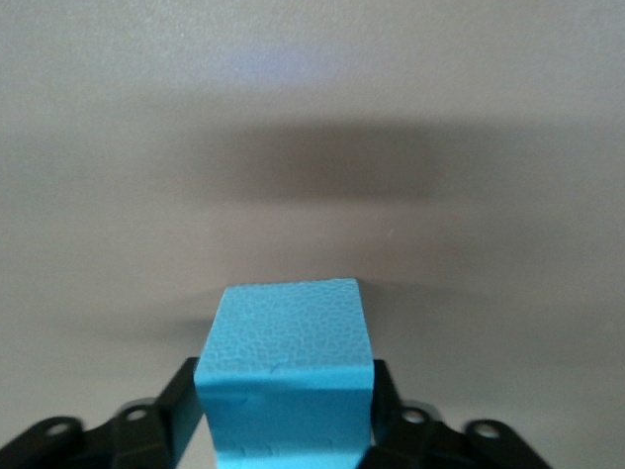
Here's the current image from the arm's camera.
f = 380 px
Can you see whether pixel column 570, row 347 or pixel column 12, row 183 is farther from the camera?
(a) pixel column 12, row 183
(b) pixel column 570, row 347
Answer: b
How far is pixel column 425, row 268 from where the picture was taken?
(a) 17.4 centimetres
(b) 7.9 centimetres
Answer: a
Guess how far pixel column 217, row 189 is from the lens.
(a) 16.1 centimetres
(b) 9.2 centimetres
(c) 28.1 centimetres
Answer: a
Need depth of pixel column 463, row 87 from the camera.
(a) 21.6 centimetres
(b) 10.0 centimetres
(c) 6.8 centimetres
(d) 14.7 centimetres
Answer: d
